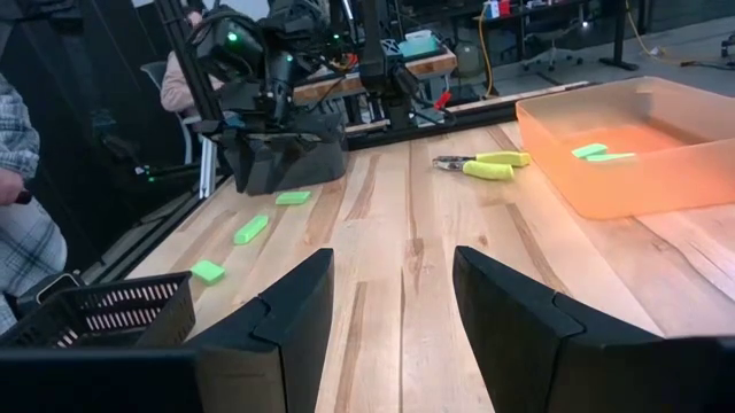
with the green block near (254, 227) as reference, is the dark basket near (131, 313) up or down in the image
down
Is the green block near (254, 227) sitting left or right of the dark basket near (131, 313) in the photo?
right
